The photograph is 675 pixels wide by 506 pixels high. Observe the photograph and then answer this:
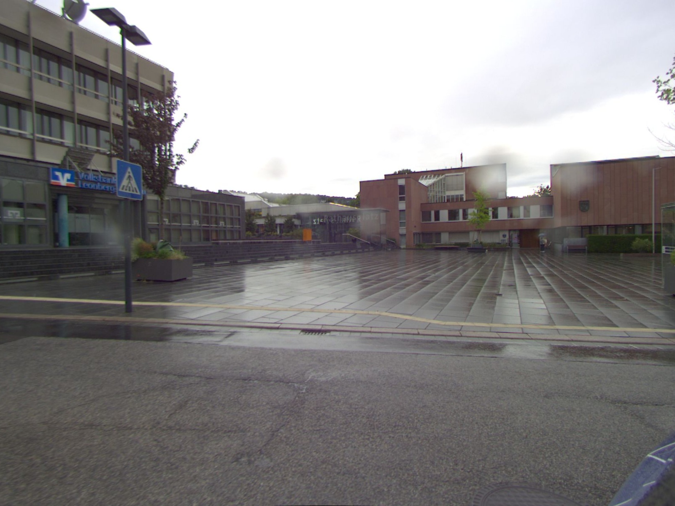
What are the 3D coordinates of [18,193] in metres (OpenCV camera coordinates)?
(-14.84, -2.65, 19.01)

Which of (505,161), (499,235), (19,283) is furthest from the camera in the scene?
(505,161)

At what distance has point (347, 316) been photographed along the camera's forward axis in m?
8.74

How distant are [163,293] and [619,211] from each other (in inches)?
1972

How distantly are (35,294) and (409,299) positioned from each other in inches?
382

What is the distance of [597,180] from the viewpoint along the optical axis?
4693 cm

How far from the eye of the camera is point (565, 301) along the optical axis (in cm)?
1097

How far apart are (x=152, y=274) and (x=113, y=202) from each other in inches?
534

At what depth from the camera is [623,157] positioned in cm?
4585

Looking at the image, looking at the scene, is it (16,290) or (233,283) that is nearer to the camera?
(16,290)

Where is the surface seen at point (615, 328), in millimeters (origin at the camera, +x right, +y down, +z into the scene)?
(5149, 1351, 7954)

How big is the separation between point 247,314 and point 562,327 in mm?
6129

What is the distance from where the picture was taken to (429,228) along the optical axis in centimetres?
6306

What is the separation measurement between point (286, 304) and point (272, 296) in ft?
3.46

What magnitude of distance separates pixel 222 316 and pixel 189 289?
12.8 feet

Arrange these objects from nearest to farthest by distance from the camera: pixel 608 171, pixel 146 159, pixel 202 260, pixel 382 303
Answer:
pixel 382 303
pixel 146 159
pixel 202 260
pixel 608 171

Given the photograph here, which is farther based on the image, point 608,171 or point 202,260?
point 608,171

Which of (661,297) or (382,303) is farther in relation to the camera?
(661,297)

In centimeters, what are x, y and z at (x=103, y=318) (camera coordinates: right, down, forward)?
(-466, 126, 822)

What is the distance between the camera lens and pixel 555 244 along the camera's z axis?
59580mm

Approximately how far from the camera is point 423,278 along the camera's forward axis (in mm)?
16555

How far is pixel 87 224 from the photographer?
2339cm

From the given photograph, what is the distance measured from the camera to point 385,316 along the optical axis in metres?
8.81
